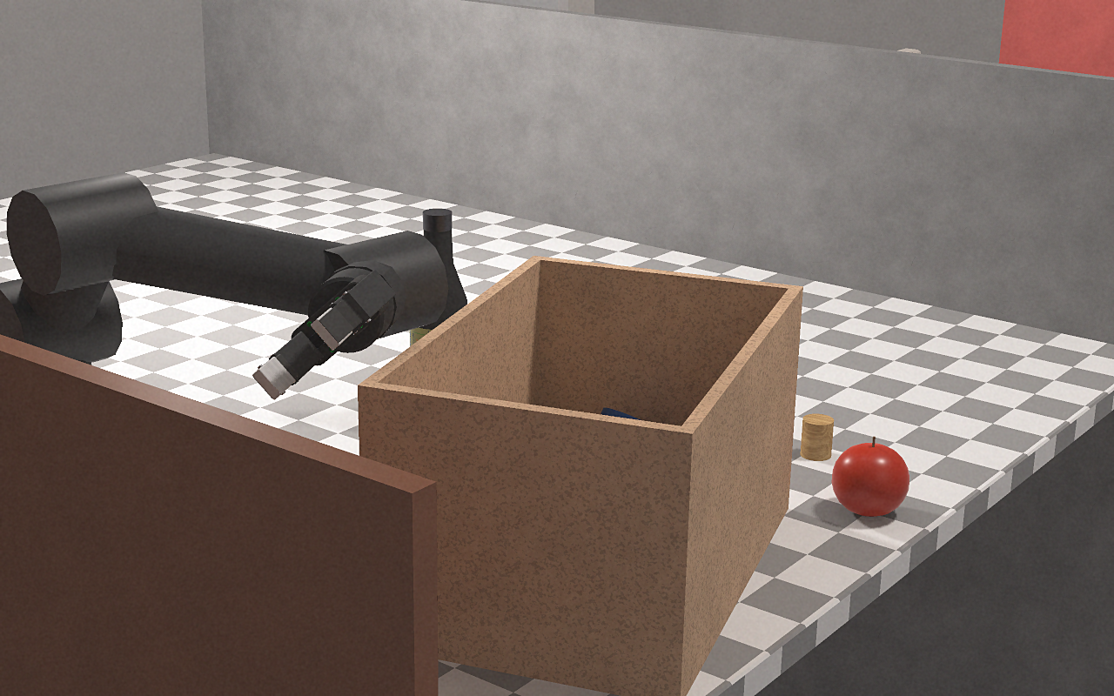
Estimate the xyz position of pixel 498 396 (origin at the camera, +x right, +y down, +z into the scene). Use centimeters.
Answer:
(-5.3, 4.4, 152.6)

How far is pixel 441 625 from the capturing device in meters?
1.305

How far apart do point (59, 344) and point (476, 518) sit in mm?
516

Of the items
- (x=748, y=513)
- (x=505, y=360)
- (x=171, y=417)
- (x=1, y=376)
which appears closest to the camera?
(x=171, y=417)

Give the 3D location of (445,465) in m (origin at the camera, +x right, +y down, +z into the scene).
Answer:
(-0.084, 0.088, 1.259)

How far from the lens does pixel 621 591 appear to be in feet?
4.071

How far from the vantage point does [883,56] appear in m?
2.152

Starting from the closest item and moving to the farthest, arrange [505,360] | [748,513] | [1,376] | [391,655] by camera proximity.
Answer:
[391,655] < [1,376] < [748,513] < [505,360]

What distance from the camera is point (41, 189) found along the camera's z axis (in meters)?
1.476

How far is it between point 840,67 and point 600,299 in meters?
0.766

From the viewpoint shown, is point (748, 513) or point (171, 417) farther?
point (748, 513)

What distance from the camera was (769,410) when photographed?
1443 millimetres

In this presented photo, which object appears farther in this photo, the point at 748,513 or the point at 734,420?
the point at 748,513

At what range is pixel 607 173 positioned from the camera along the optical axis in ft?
8.088

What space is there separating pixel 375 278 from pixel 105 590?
15.43 inches

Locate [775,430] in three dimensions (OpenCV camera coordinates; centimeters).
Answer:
(19.1, 7.2, 147.8)

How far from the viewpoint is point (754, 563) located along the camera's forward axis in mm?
1463

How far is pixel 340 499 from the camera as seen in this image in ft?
3.094

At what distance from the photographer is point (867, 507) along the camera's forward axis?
1.553 meters

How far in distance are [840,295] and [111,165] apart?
2.958m

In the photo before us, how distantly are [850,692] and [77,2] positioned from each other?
9.979 feet

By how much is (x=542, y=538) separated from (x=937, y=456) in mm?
618

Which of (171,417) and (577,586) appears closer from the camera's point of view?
(171,417)
